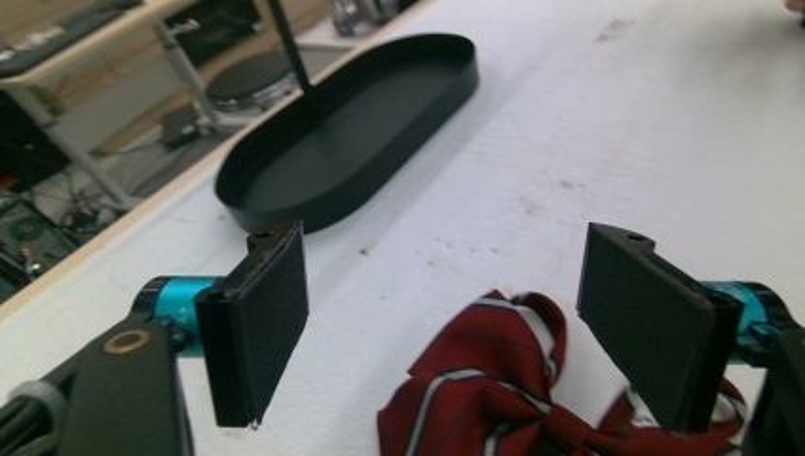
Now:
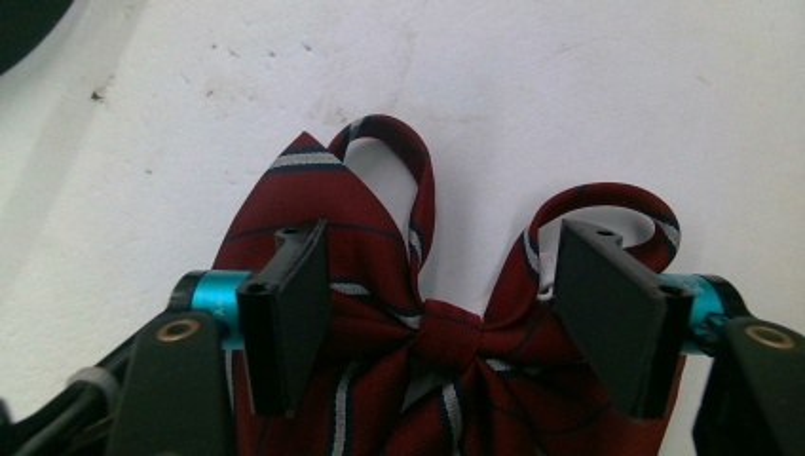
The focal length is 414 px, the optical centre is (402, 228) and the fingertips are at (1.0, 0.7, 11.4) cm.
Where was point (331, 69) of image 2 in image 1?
[508, 265]
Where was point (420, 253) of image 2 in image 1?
[554, 374]
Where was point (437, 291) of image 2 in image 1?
[564, 404]
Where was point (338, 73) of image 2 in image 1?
[512, 268]
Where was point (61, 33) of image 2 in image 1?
[354, 217]
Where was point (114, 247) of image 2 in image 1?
[349, 335]
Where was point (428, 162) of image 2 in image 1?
[564, 326]
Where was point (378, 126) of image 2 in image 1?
[535, 301]
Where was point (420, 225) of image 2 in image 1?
[556, 359]
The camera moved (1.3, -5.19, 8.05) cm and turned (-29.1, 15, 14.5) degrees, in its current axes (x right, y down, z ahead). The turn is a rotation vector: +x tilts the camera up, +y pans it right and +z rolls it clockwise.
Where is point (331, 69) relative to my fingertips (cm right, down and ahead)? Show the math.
Same point in image 1: (508, 265)
Lens distortion: small
Corrected for the turn = (508, 265) rotated by (29.1, -15, -14.5) degrees = (379, 31)
Disparity in x = 379 - 331 = 48 px
Pixels from centre = 379 - 402 = -23 px
Depth = (focal length * move right - pixels from centre * move ahead) / disparity = (414 * 1.3 - (-23) * 8.05) / 48 = (538.2 - (-185.15)) / 48 = 723.35 / 48 = 15.1 cm
Right of the camera = (x - centre x) * depth / focal length = (331 - 402) * 15.1 / 414 = -2.6 cm
Down from the camera = (y - centre y) * depth / focal length = (69 - 228) * 15.1 / 414 = -5.8 cm
Offset = (right, down, depth) - fingertips = (-2.6, -5.8, 15.1) - (1.0, 0.7, 11.4) = (-3.6, -6.5, 3.7) cm
Would closing now pinch that exact spot? no
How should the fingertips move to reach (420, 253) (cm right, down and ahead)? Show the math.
Same point in image 1: (554, 374)
Lens distortion: small
Corrected for the turn = (554, 374) rotated by (29.1, -15, -14.5) degrees = (439, 130)
Disparity in y = 130 - 253 = -123 px
Pixels from centre = 130 - 228 = -98 px
Depth = (focal length * move down - pixels from centre * move ahead) / disparity = (414 * (-5.19) - (-98) * 8.05) / (-123) = (-2148.66 - (-788.9)) / (-123) = -1359.76 / (-123) = 11.1 cm
Right of the camera = (x - centre x) * depth / focal length = (420 - 402) * 11.1 / 414 = 0.5 cm
Down from the camera = (y - centre y) * depth / focal length = (253 - 228) * 11.1 / 414 = 0.7 cm
Offset = (right, down, depth) - fingertips = (0.5, 0.7, 11.1) - (1.0, 0.7, 11.4) = (-0.5, 0.0, -0.3) cm
Would closing now pinch that exact spot? yes
